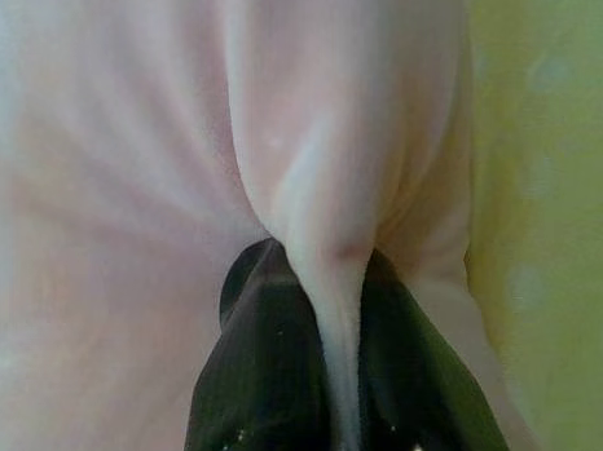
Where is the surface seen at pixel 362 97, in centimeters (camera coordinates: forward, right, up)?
(7.9, 0.9, 1.9)

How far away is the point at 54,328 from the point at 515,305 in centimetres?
10.8

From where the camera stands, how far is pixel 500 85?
0.488 feet

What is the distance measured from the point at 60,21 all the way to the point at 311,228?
0.07 meters

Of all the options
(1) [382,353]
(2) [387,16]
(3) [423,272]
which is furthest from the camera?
(3) [423,272]

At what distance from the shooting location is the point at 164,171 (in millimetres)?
98

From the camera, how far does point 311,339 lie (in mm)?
65

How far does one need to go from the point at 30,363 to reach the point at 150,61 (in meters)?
0.07

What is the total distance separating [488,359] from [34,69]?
12.0cm

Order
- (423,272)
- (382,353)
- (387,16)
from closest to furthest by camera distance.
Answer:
(382,353) → (387,16) → (423,272)

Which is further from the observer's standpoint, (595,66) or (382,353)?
(595,66)

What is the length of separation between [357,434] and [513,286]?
0.274ft

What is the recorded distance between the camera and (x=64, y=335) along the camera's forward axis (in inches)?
4.18

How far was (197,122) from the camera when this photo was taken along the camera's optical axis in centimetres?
9.3

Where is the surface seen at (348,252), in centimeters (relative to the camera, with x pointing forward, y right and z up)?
(7.2, 0.6, -0.4)

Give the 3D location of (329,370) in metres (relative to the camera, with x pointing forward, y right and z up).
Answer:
(0.067, 0.003, -0.018)

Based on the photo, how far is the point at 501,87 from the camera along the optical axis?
0.487 ft

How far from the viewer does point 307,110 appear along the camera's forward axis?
0.08 m

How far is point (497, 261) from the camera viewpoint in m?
0.14

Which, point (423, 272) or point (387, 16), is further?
point (423, 272)

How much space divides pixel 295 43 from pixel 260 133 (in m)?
0.01

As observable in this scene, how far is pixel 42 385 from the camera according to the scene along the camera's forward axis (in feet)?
0.35

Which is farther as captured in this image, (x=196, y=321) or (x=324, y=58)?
(x=196, y=321)
